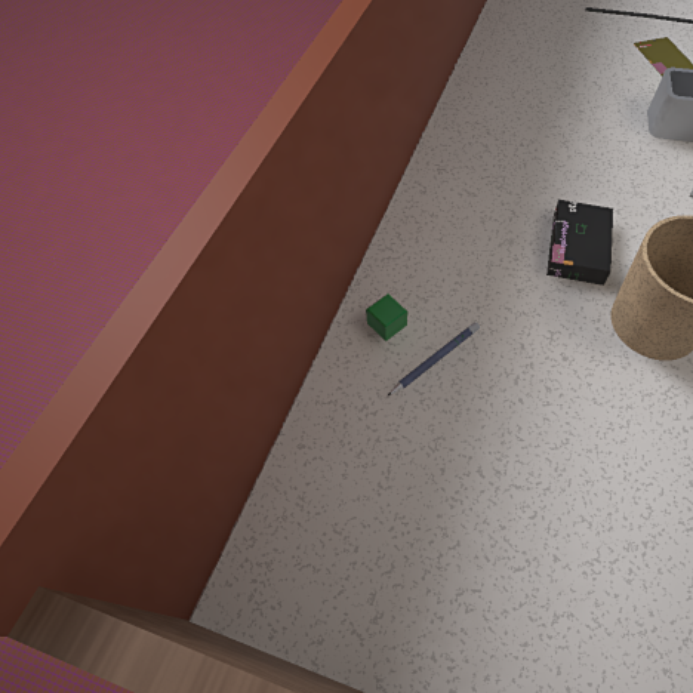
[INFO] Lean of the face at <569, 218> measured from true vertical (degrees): 90
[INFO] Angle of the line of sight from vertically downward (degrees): 31
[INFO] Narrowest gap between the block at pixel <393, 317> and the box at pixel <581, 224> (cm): 15
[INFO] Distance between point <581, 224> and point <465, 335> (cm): 18
